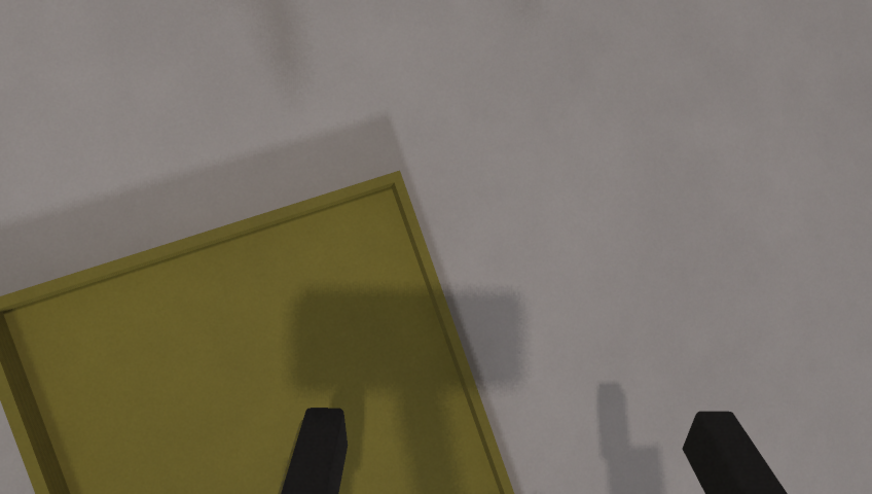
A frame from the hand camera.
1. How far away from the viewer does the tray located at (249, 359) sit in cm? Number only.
17.4
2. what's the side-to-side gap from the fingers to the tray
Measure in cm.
8.8 to the left
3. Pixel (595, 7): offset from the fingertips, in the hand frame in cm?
5.1 to the right, 8.7 up, 15.7 forward
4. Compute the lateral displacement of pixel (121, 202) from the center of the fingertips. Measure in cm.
13.2 to the left
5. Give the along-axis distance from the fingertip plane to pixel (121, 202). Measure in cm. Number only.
7.2
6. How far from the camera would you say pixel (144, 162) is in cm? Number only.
17.3
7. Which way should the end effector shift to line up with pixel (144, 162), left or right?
left
